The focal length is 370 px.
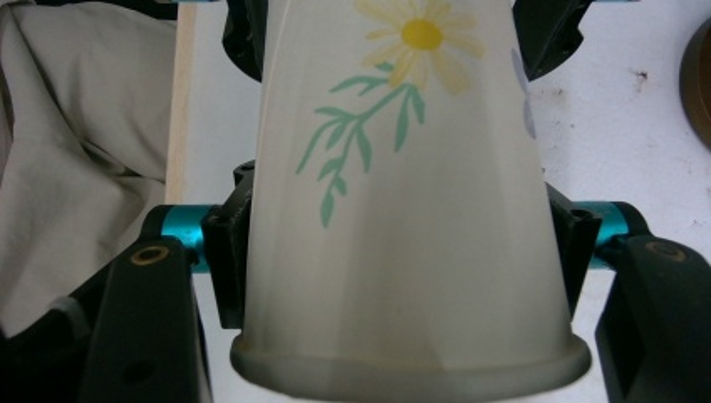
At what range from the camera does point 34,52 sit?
0.316 metres

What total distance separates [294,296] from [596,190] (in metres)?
0.207

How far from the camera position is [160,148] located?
34.3 centimetres

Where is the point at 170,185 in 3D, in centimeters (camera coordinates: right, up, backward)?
(-10.2, 0.8, -20.0)

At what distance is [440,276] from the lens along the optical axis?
5.1cm

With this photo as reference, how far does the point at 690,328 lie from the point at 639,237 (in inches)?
0.98

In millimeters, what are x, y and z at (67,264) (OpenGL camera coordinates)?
(-240, -53, -302)

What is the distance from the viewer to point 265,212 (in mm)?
58

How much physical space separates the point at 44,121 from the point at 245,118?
22.0 cm

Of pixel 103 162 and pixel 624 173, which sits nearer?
pixel 624 173

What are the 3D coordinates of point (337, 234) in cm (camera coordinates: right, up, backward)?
(-0.2, -0.5, -5.2)

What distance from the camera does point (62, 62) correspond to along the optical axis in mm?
319

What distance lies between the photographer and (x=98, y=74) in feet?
1.065

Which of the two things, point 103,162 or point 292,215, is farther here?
point 103,162

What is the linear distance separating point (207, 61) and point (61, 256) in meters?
0.225

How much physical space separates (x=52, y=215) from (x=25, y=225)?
0.061ft

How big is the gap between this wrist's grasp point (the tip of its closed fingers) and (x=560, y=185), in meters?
0.139

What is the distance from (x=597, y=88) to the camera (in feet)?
0.679

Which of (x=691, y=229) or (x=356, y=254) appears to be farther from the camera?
(x=691, y=229)

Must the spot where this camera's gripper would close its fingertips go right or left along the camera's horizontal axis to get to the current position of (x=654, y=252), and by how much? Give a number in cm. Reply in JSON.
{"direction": "right", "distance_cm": 4.6}

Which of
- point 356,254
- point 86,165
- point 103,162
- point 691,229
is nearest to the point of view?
point 356,254

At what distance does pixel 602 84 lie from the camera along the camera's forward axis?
207 millimetres

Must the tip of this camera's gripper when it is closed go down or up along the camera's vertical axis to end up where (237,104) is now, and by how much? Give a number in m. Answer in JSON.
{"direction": "up", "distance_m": 0.060}

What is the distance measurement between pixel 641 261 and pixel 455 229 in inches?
1.51

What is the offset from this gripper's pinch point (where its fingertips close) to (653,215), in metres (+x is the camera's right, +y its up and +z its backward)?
(0.157, -0.002, -0.089)

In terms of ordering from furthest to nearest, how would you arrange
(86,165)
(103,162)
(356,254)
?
1. (103,162)
2. (86,165)
3. (356,254)

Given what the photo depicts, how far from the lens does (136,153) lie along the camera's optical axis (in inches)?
13.41
